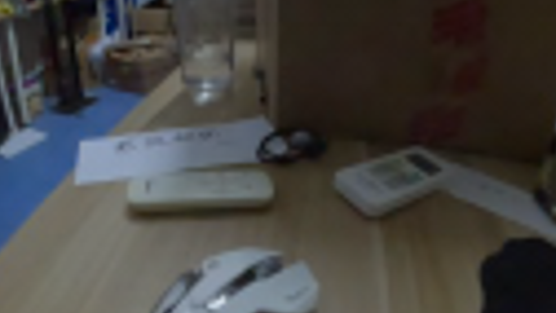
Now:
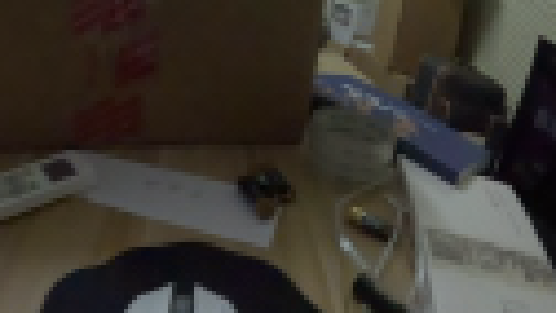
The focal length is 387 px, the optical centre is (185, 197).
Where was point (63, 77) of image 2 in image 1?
[414, 76]
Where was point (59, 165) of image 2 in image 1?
[418, 159]
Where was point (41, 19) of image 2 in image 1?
[407, 19]
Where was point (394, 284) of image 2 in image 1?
out of view
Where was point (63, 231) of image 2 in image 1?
[454, 222]
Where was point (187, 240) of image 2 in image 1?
[531, 235]
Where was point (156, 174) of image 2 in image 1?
[481, 178]
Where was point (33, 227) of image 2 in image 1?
[426, 216]
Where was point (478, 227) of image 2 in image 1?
out of view
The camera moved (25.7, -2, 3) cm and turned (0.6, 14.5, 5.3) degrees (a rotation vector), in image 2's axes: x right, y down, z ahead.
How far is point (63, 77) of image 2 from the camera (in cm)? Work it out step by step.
Match in image 1: (414, 76)
Lens distortion: too large to triangulate
Depth ≈ 36.0 cm
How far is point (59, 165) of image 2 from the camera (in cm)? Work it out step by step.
Match in image 1: (418, 159)
Lens distortion: too large to triangulate
Depth ≈ 34.9 cm
